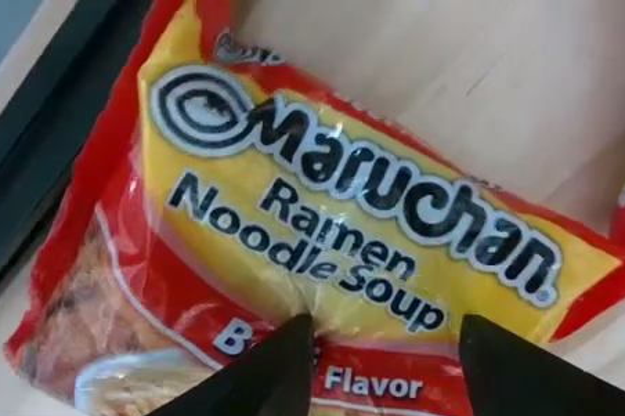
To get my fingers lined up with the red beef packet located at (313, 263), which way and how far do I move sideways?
Left 0.7 inches
